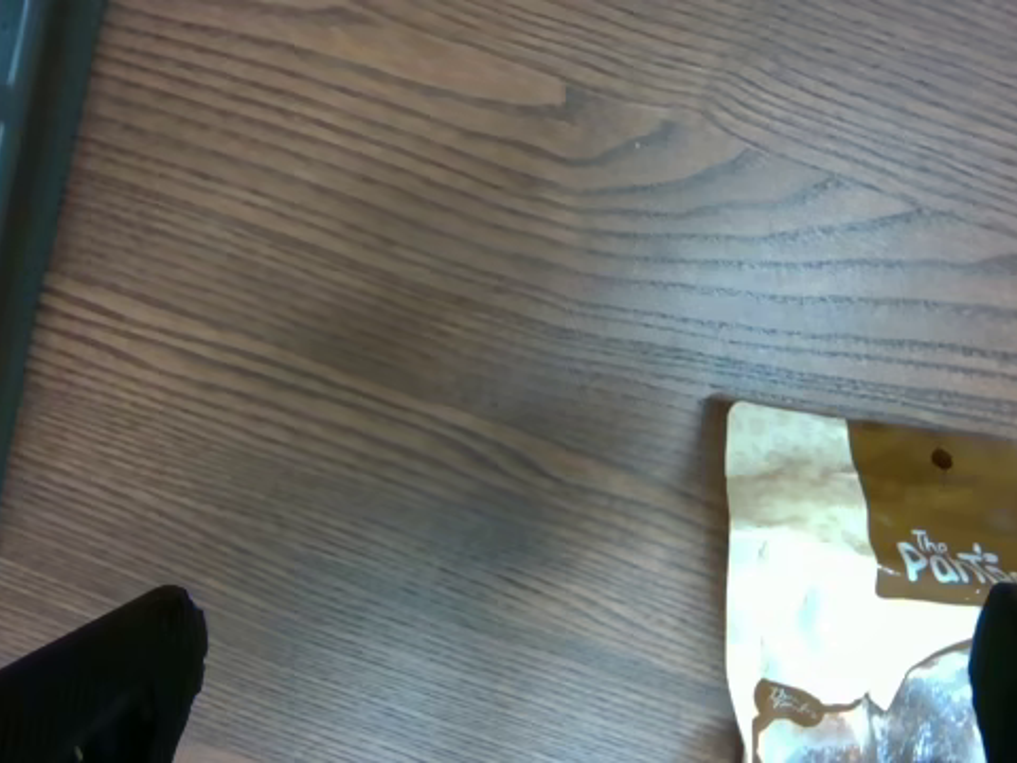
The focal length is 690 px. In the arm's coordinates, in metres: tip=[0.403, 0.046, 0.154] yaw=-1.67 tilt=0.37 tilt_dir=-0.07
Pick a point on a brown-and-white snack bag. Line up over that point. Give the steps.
Brown-and-white snack bag: at (893, 518)
Where the gripper would land: (571, 435)
Error right in the image ≈ 0.114 m
Error up in the image ≈ -0.025 m
Image right, in the arm's axes = (cos(yaw), sin(yaw)) = (cos(-1.67), sin(-1.67)) = (-0.099, -0.995)
Image up, in the arm's axes = (-sin(yaw), cos(yaw)) = (0.995, -0.099)
Move = error right * image right + error up * image up = 0.114 * (-0.099, -0.995) + (-0.025) * (0.995, -0.099) = (-0.036, -0.111) m
New position = tip + move = (0.403, 0.046) + (-0.036, -0.111) = (0.367, -0.065) m
Length of the move = sqrt((-0.036)^2 + (-0.111)^2) = 0.117 m
Lined up already (within 0.02 m)? 0.117 >= 0.02, so no
